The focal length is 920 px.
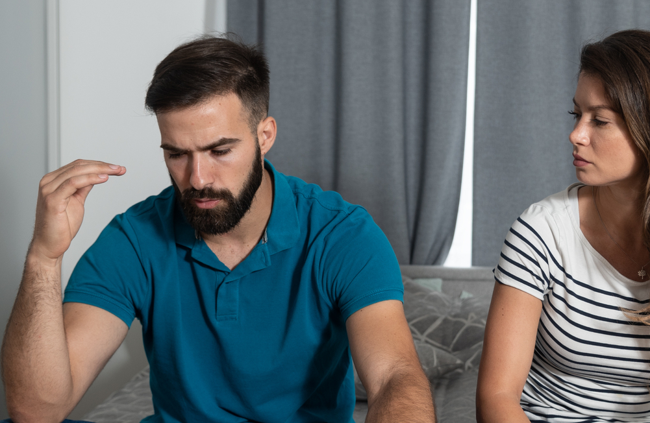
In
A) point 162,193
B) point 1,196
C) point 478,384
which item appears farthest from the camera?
point 1,196

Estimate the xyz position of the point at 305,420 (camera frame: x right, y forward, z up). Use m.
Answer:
(-0.03, 1.47, -0.34)

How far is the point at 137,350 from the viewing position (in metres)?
3.09

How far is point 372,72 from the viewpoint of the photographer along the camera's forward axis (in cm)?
293

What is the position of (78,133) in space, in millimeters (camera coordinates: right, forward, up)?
(-793, 3153, 247)

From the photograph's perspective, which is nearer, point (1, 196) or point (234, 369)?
point (234, 369)

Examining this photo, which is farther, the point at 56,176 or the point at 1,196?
the point at 1,196

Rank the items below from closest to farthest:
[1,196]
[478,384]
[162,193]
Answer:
[478,384] → [162,193] → [1,196]

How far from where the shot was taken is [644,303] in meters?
1.35

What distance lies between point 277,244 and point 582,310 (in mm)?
491

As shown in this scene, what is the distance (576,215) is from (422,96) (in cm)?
157

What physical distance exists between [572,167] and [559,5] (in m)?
0.50

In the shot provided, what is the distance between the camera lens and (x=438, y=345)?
239 cm

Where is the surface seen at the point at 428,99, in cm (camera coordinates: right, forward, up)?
(33, 291, 35)

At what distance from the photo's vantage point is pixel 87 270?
152 centimetres

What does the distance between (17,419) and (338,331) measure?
487 millimetres

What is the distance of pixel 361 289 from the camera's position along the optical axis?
140 centimetres

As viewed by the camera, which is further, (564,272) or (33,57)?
(33,57)

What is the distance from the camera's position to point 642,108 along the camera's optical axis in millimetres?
1326

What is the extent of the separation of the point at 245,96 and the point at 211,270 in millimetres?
280

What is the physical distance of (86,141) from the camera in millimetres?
3150

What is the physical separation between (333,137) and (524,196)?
24.9 inches

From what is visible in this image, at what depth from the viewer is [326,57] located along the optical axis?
2.97 m
